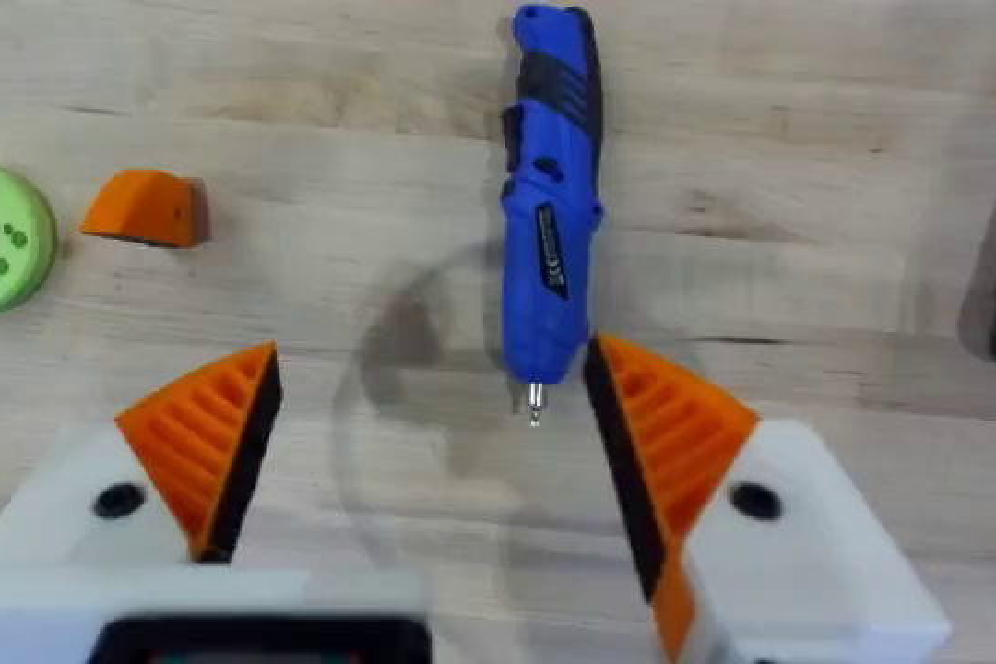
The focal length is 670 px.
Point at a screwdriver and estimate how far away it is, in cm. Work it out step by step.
Position in the image: (550, 203)
Edge pixels: (504, 215), (604, 213)
Apparent size = √((604 - 504)² + (215 - 213)²) = 100 px
Real size ≈ 5.6 cm
Distance from the camera = focal length × real size / apparent size = 670 × 5.6 / 100 = 37.5 cm
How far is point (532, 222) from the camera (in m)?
0.356
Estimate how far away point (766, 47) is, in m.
0.388
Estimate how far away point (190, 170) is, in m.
0.405
